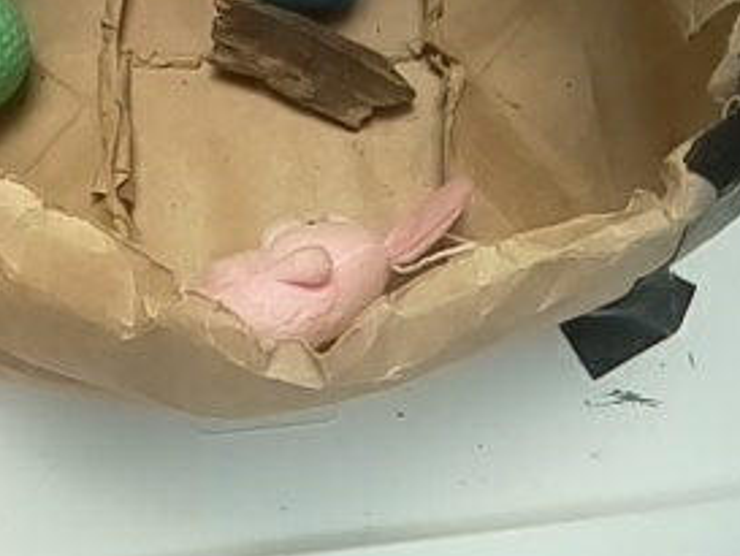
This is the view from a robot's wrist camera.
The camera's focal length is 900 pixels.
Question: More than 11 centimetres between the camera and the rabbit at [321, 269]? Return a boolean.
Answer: true

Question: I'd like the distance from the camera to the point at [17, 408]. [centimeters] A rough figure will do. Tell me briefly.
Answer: 27 centimetres, roughly.

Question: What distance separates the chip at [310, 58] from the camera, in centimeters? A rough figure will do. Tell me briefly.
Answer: It's about 30 centimetres away.

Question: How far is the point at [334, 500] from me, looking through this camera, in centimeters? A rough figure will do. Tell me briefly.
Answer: Around 28 centimetres.

